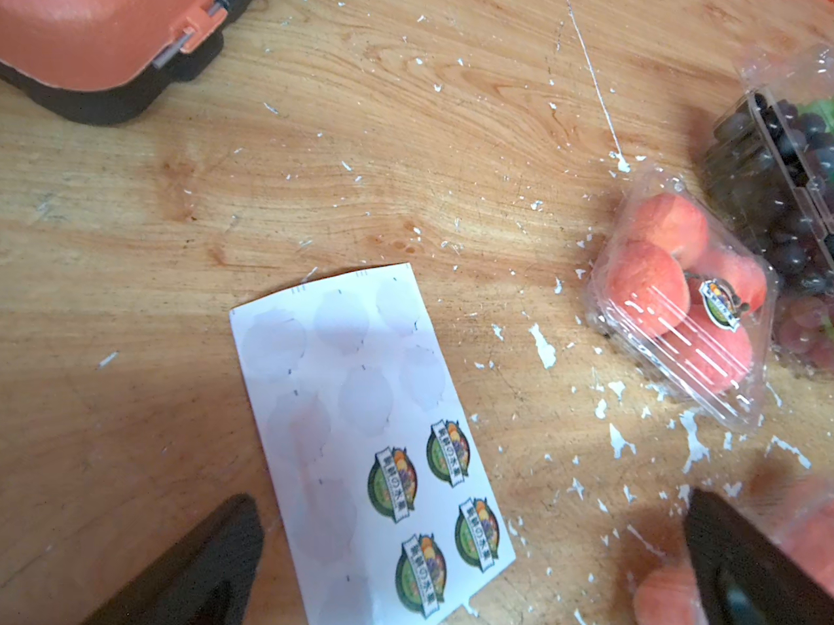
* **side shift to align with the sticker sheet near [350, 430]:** Left by 4.3cm.
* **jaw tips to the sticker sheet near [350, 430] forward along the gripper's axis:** 5.6cm.
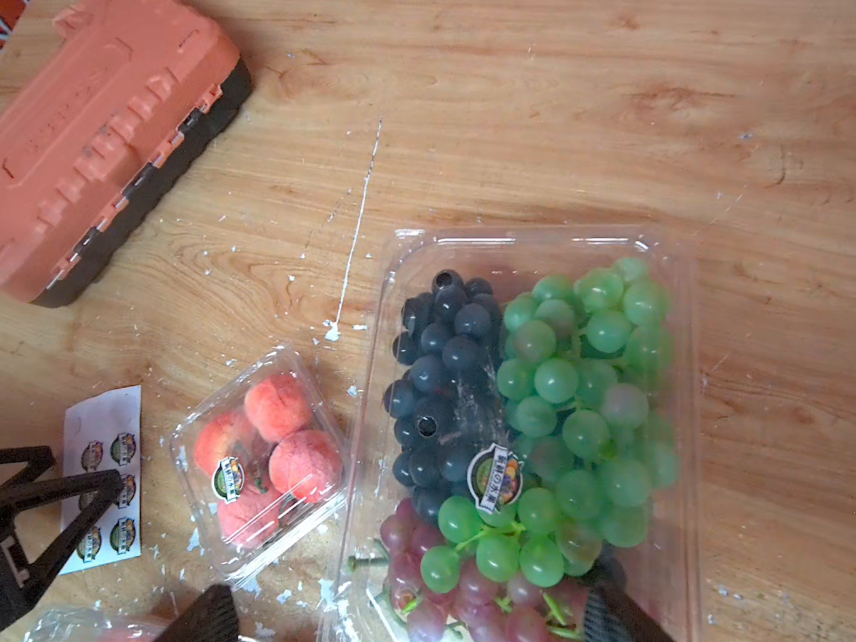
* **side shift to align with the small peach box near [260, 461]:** Left by 9.3cm.
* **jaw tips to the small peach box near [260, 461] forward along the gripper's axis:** 13.7cm.
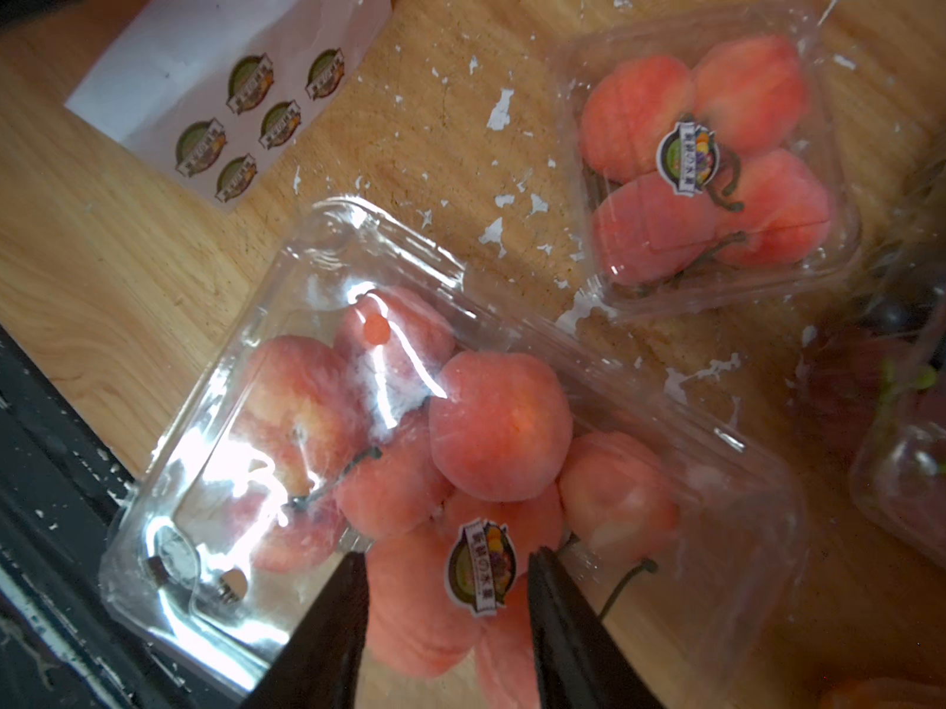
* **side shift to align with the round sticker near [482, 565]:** Right by 0.8cm.
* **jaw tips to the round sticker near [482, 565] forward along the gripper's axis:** 1.0cm.
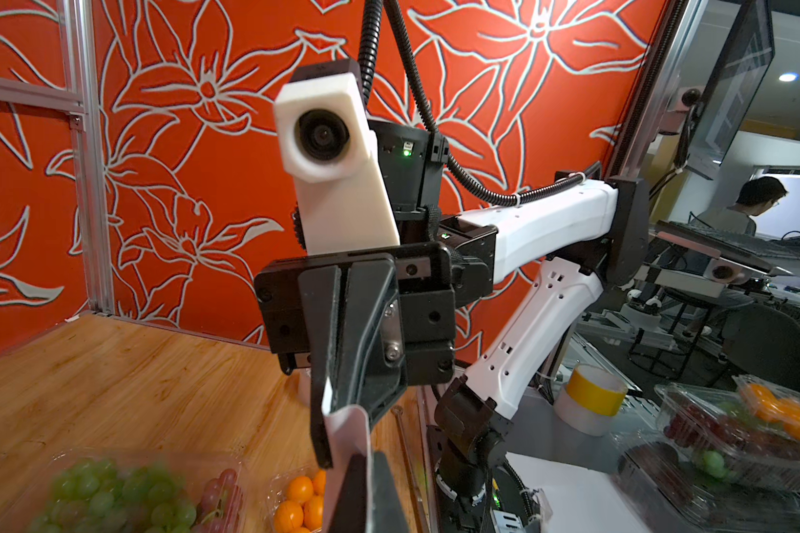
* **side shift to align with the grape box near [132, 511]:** Left by 21.0cm.
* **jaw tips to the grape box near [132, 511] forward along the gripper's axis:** 11.6cm.
